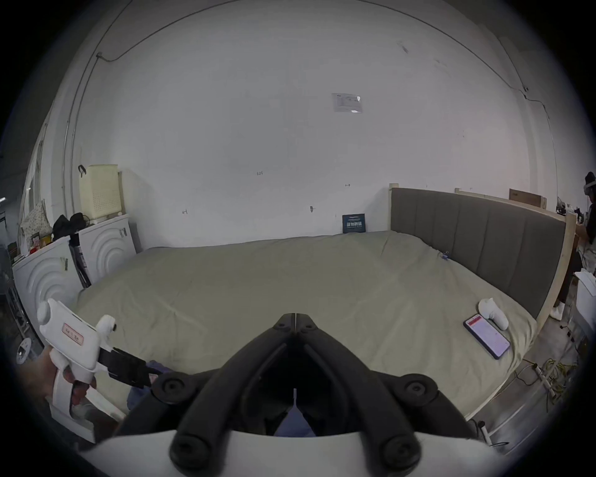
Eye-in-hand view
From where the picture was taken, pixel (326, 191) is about 1.18m away.
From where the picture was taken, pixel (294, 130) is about 1.06m away.
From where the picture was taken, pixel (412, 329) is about 0.34m away.
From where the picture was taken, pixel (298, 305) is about 0.50m away.
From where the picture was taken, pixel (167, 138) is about 1.00m away.
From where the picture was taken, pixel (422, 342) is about 0.30m away.
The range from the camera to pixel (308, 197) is 1.19m.
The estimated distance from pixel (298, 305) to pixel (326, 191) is 0.89m.
